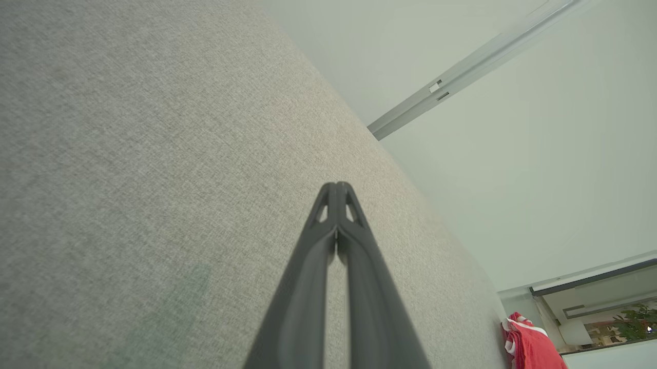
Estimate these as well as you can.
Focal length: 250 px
farther one between the spot at pixel (x=261, y=218) and the spot at pixel (x=279, y=140): the spot at pixel (x=279, y=140)
distance from camera to the spot at pixel (x=87, y=37): 5.5 inches
the spot at pixel (x=243, y=28) compared to the spot at pixel (x=388, y=45), nearer: the spot at pixel (x=243, y=28)
foreground pick, the spot at pixel (x=507, y=189) vs the spot at pixel (x=264, y=232): the spot at pixel (x=264, y=232)
the spot at pixel (x=261, y=218) ↔ the spot at pixel (x=279, y=140) distance: 3.1 inches
straight-line distance the spot at pixel (x=243, y=28) to the spot at pixel (x=87, y=37): 6.3 inches
